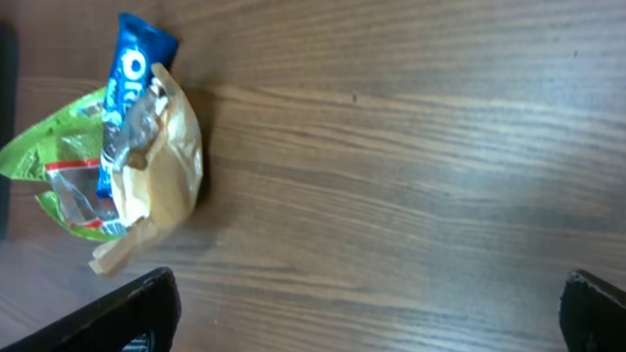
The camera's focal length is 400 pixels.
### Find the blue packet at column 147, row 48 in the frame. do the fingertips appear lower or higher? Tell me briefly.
In the frame, the fingertips appear lower than the blue packet at column 147, row 48.

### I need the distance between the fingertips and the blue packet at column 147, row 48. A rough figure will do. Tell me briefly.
Around 41 cm, I'd say.

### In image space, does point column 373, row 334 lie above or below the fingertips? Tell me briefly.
In the image, point column 373, row 334 is below the fingertips.

